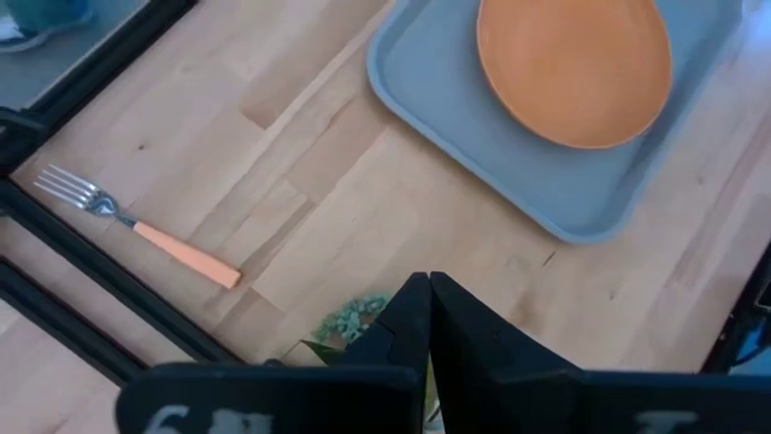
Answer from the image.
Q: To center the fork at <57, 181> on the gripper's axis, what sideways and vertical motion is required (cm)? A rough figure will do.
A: left: 33 centimetres, down: 4 centimetres
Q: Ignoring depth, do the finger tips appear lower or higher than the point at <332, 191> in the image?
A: lower
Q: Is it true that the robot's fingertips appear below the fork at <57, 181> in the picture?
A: yes
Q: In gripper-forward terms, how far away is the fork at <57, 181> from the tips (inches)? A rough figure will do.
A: about 10 inches
